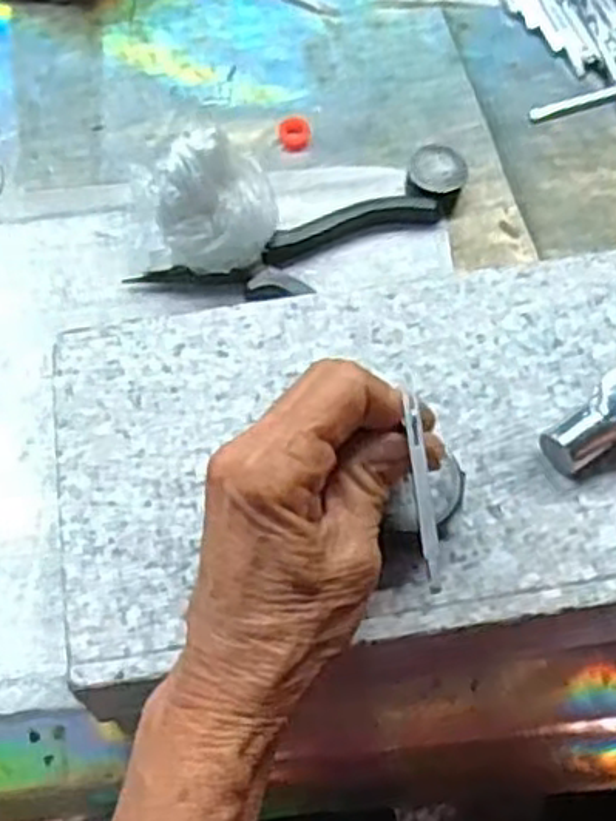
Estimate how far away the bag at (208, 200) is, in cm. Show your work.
Opposite edges: (208, 125), (207, 273)
Actual span ≈ 7.0 cm
Span in pixels = √((208 - 207)² + (273 - 125)²) = 148 px
Focal length ≈ 950 px
Depth = focal length · actual span / span in pixels = 950 · 7.0 / 148 = 44.9 cm
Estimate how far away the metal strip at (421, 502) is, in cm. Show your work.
Opposite edges: (408, 390), (436, 591)
Actual span ≈ 5.9 cm
Span in pixels = √((436 - 408)² + (591 - 390)²) = 203 px
Depth = focal length · actual span / span in pixels = 950 · 5.9 / 203 = 27.6 cm
